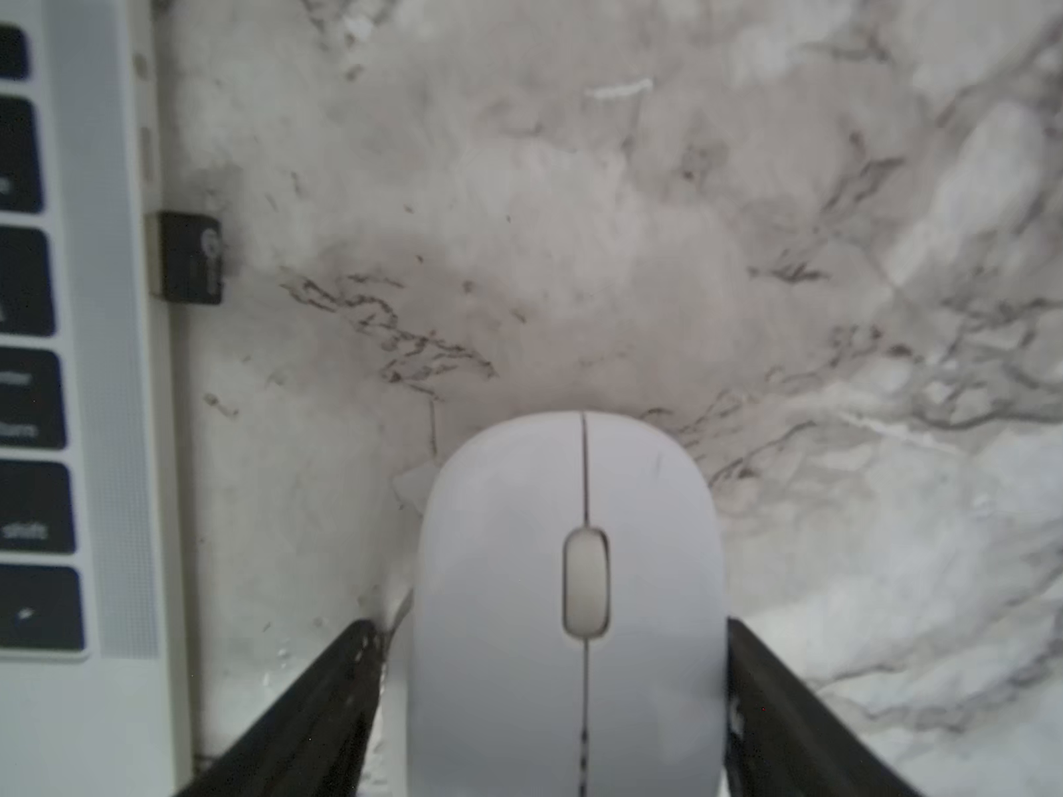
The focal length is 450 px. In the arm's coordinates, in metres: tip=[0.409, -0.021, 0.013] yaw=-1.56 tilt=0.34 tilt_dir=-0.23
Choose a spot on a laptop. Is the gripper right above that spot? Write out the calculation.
Laptop: at (40, 679)
Spot straight below the gripper: (534, 633)
Offset right in the picture ≈ -0.098 m
Offset up in the picture ≈ 0.000 m
Picture right, in the arm's axes = (cos(yaw), sin(yaw)) = (cos(-1.56), sin(-1.56)) = (0.011, -1.000)
Picture up, in the arm's axes = (-sin(yaw), cos(yaw)) = (1.000, 0.011)
Move = offset right × picture right + offset up × picture up = -0.098 × (0.011, -1.000) + 0.000 × (1.000, 0.011) = (-0.001, 0.098) m
Goal = tip + move = (0.409, -0.021) + (-0.001, 0.098) = (0.408, 0.077) m
Distance to move = √((-0.001)² + 0.098²) = 0.098 m
Lined up (within 0.02 m)? 0.098 ≥ 0.02, so no
